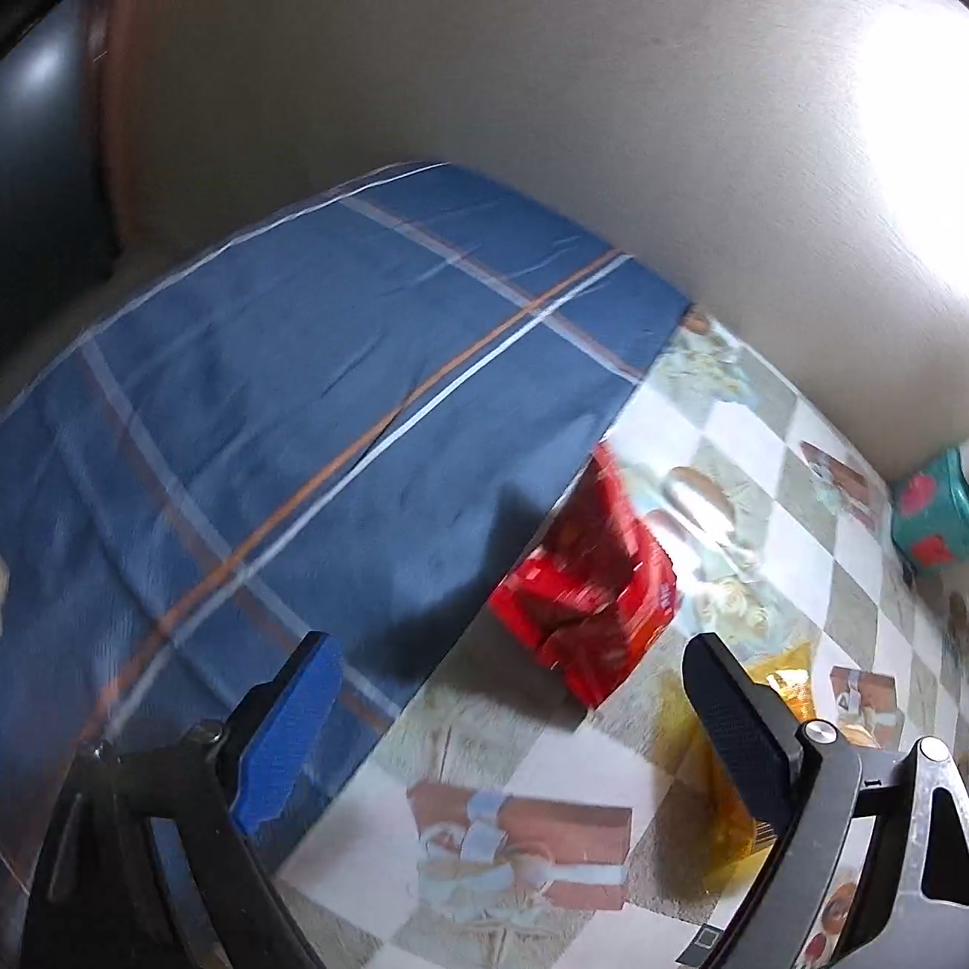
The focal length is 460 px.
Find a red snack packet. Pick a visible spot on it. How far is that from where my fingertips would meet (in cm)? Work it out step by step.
Where the fingertips would meet: pixel (508, 631), depth: about 13.1 cm
Red snack packet: pixel (592, 597), depth: about 15.3 cm
Forward = object depth - fingertip depth = 15.3 - 13.1 = 2.2 cm
Right of the fingertips: about 2.9 cm
Down from the fingertips: about -0.6 cm
Straight-line distance = sqrt(forward^2 + right^2 + down^2) = sqrt(2.2^2 + 2.9^2 + (-0.6)^2) = 3.7 cm
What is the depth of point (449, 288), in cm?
25.4
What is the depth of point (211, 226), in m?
0.573
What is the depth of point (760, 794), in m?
0.066
